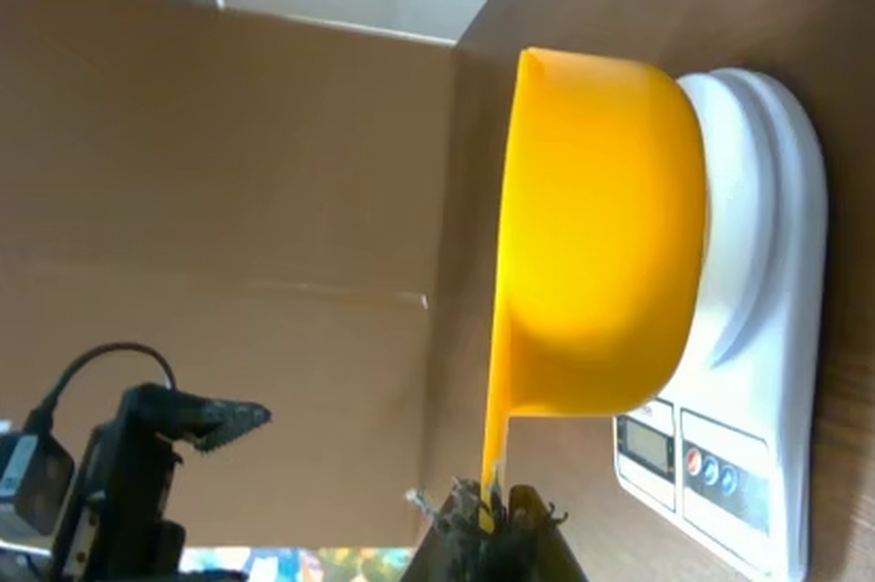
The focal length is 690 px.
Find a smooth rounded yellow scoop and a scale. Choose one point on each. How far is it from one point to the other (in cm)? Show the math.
Smooth rounded yellow scoop: pixel (583, 299), depth ≈ 10.0 cm
Scale: pixel (710, 443), depth ≈ 30.9 cm
Gap across the image ≈ 11.1 cm
Depth gap = 30.9 - 10.0 = 20.9 cm
Distance = √(gap across the image² + depth gap²) = √(11.1² + 20.9²) = 23.7 cm
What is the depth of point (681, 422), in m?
0.333
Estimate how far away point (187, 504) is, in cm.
102.3
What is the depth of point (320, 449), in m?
1.069
